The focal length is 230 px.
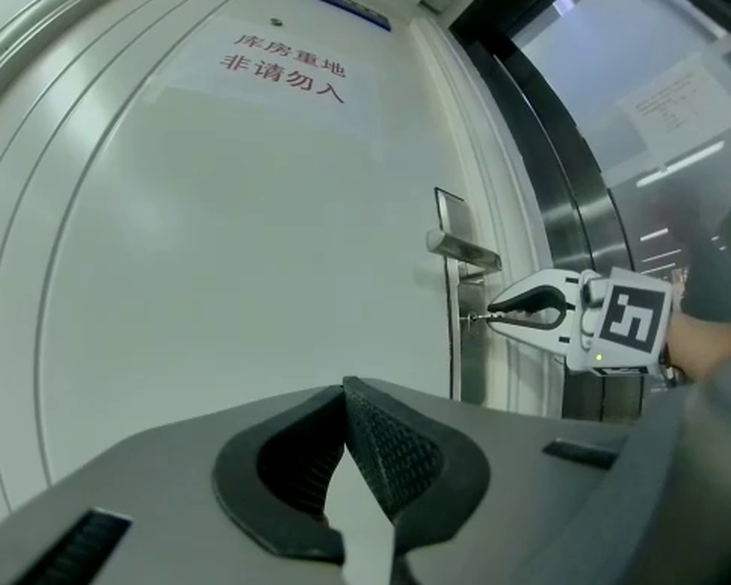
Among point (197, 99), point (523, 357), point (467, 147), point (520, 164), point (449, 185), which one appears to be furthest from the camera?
point (520, 164)

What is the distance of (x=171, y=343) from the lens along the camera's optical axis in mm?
139

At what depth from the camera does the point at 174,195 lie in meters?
0.148

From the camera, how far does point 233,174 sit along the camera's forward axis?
177mm

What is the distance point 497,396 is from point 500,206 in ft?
1.016

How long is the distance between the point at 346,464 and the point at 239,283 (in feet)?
0.657

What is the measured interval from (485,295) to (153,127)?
470 millimetres

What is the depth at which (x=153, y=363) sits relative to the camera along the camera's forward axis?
13.0 cm

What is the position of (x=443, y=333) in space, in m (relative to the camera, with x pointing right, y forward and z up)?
(0.099, 0.284, -0.052)

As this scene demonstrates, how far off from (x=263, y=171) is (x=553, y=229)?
65.9 cm

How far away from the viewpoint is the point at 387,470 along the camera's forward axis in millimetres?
77

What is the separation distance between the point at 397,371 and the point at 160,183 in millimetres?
298

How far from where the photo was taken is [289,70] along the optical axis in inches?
8.74

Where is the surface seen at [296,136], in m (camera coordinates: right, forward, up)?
(-0.076, 0.216, 0.177)

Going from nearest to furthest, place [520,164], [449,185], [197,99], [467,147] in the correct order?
[197,99] → [449,185] → [467,147] → [520,164]

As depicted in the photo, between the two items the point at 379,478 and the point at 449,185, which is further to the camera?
the point at 449,185

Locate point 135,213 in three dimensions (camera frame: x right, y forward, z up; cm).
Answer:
(-19.3, 12.9, 6.3)

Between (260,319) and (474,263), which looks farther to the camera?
(474,263)

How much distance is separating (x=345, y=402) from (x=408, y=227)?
23.2 centimetres

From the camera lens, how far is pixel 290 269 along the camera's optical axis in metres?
0.197

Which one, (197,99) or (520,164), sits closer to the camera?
(197,99)

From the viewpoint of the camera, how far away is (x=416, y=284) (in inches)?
10.68

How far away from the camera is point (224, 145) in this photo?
17.4 centimetres
